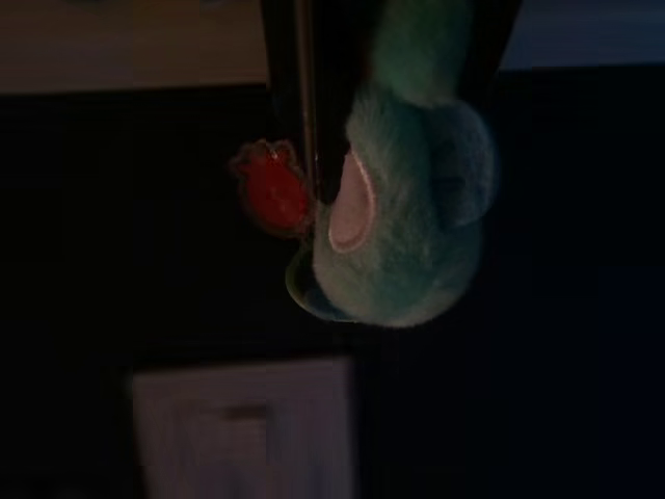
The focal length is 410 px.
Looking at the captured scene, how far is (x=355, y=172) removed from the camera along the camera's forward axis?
67 mm

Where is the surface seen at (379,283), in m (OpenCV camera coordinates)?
(0.008, 0.005, 0.071)

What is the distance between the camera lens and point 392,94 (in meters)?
0.06

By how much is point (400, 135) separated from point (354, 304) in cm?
3.2

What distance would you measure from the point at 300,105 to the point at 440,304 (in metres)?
0.04

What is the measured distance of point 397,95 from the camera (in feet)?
0.20

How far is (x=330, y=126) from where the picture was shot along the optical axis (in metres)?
0.07

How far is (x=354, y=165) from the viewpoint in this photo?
6.6 centimetres

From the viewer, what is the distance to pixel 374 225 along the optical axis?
0.07m

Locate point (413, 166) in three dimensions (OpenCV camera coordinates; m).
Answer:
(0.012, -0.014, 0.063)

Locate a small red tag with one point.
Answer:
(272,188)

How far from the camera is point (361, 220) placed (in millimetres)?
69

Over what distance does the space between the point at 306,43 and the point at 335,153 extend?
0.02m

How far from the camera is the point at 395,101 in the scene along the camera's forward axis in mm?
61
